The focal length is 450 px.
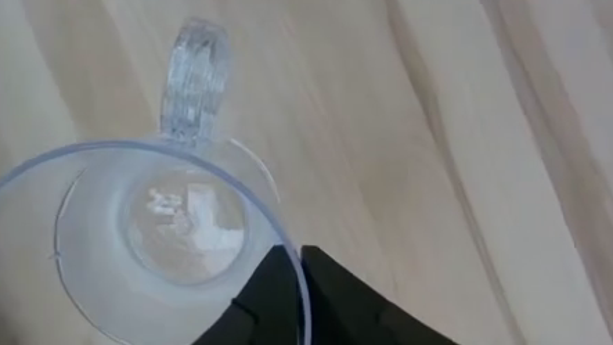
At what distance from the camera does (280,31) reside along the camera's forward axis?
245 millimetres

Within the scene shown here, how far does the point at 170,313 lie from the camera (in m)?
0.15

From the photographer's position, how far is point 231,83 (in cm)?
24.7

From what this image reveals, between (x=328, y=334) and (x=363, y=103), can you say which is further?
(x=363, y=103)

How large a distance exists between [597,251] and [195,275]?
0.21 metres

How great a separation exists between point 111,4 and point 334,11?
0.12m

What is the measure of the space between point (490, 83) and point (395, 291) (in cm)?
12.1

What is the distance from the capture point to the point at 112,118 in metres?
0.25

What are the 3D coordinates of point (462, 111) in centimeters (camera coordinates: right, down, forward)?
(8.0, -3.1, 24.5)

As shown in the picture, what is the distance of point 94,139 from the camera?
9.93 inches

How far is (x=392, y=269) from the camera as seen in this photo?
0.25 metres

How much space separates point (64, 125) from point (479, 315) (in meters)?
0.26

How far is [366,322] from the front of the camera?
68 millimetres

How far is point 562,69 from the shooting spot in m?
0.24

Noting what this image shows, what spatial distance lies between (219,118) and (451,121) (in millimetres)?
125

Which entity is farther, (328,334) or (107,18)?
(107,18)

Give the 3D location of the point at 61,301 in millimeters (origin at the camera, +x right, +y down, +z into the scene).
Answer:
(-152, 80, 259)

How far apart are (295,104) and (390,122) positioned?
52 millimetres

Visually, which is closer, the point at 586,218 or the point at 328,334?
the point at 328,334

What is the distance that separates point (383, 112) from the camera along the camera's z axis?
246 mm

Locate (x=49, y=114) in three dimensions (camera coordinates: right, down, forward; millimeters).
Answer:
(-153, -35, 251)
